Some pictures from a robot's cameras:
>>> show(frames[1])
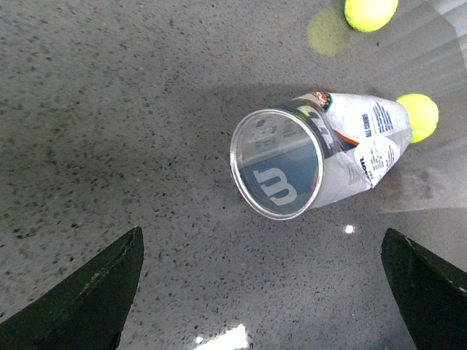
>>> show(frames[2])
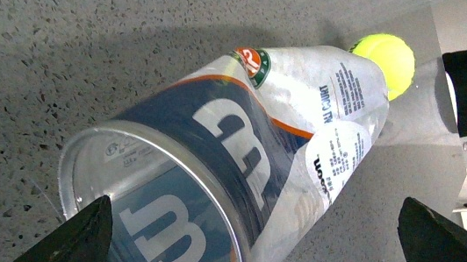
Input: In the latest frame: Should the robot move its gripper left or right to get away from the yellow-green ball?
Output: left
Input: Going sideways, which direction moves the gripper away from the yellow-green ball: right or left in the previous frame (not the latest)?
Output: left
